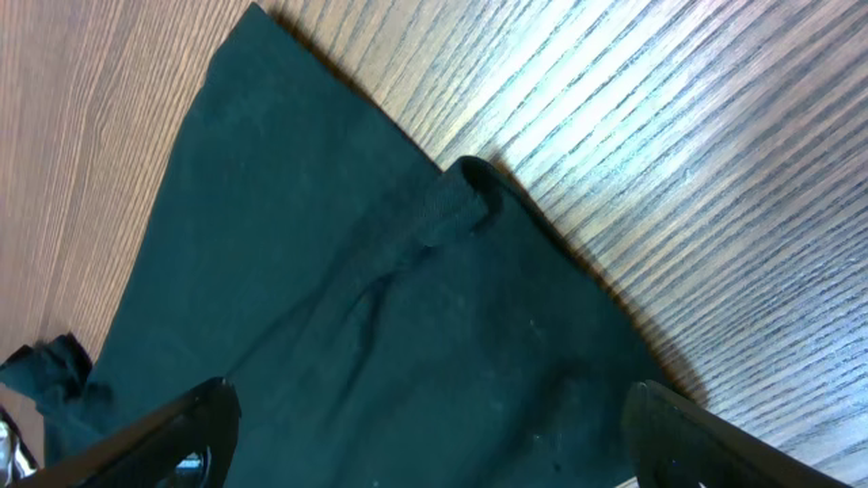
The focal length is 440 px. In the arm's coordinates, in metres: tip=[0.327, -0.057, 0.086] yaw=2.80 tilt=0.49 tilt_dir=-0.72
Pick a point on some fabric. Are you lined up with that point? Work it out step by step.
Fabric: at (357, 279)
Going straight down, the gripper lands at: (535, 279)
Offset right in the image ≈ -0.091 m
Offset up in the image ≈ -0.016 m
Image right, in the arm's axes = (cos(yaw), sin(yaw)) = (cos(2.80), sin(2.80)) = (-0.942, 0.335)
Image up, in the arm's axes = (-sin(yaw), cos(yaw)) = (-0.335, -0.942)
Move = offset right · image right + offset up · image up = -0.091 · (-0.942, 0.335) + (-0.016) · (-0.335, -0.942) = (0.091, -0.015) m
New position = tip + move = (0.327, -0.057) + (0.091, -0.015) = (0.418, -0.072) m
Length of the move = √(0.091² + (-0.015)²) = 0.092 m
Lined up (within 0.02 m)? 0.092 ≥ 0.02, so no
